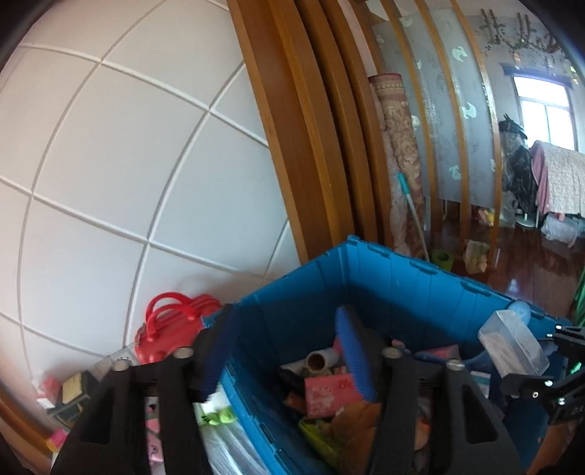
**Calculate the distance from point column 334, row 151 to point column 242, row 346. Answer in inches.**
24.1 inches

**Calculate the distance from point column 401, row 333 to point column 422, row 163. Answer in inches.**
40.4 inches

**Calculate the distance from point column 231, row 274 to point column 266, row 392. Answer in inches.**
17.3 inches

